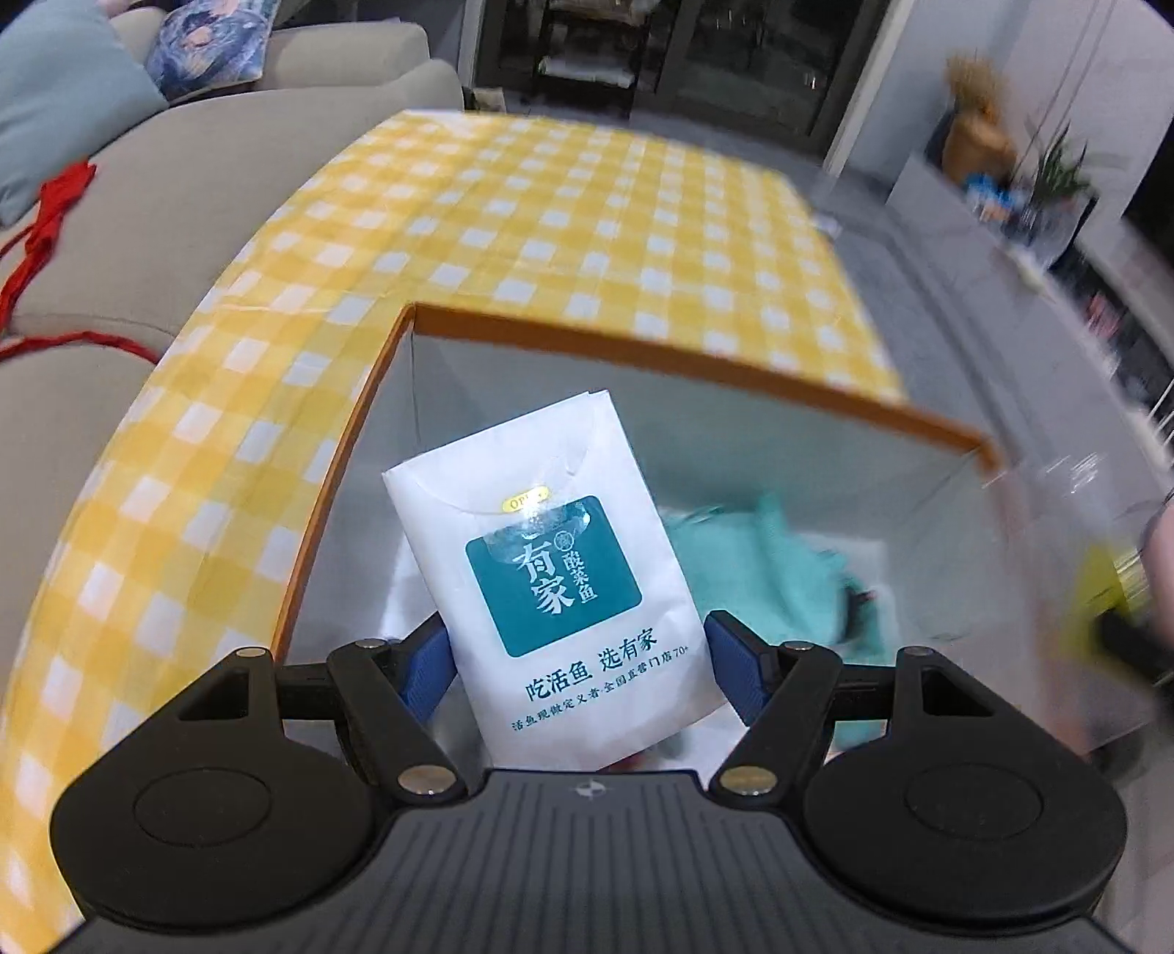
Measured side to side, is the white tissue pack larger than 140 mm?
No

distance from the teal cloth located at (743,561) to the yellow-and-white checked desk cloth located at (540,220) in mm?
Approx. 375 mm

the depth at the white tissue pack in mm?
Approx. 132 mm

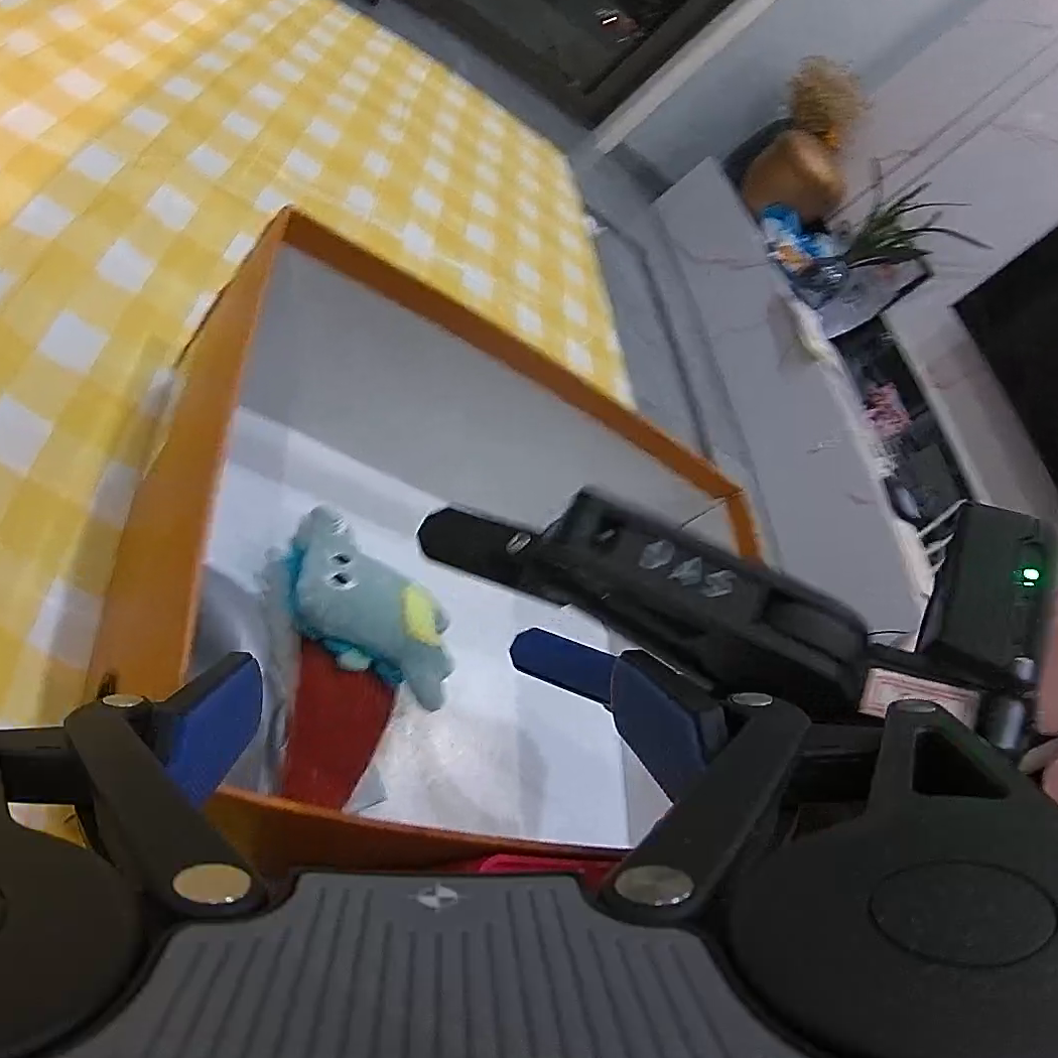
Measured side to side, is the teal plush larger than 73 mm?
No

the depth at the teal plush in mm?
Approx. 293 mm

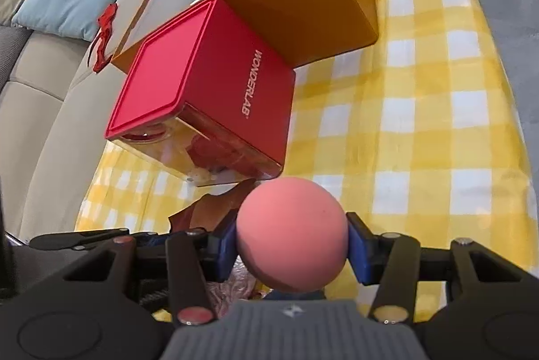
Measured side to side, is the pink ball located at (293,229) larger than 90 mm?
No

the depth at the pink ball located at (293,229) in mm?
Approx. 123 mm

